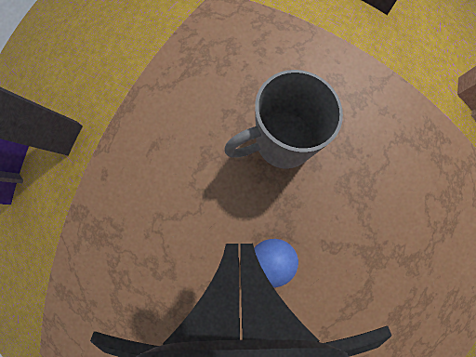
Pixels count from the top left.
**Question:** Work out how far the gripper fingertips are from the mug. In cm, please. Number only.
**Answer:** 20.2

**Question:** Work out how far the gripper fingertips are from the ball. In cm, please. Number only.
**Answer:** 10.4

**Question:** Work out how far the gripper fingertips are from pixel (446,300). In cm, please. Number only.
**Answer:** 42.7

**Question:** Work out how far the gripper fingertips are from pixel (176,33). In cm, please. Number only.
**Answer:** 35.6

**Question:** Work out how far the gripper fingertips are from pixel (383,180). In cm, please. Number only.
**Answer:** 24.4

